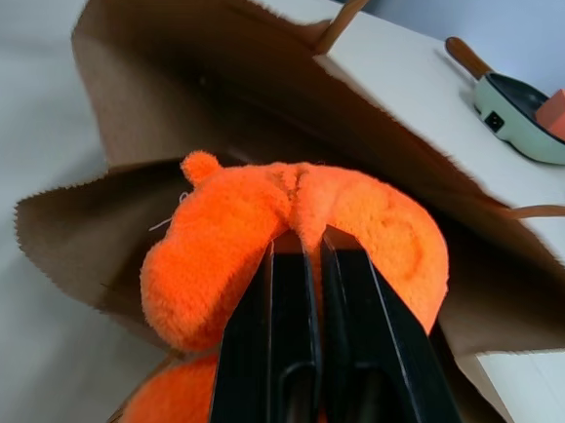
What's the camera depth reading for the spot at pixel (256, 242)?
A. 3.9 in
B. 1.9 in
A. 3.9 in
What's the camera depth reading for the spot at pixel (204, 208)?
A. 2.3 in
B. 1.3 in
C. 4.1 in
C. 4.1 in
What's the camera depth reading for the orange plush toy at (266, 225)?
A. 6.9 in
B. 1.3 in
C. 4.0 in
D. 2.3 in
C. 4.0 in
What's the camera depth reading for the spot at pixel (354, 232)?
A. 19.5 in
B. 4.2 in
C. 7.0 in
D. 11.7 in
B. 4.2 in
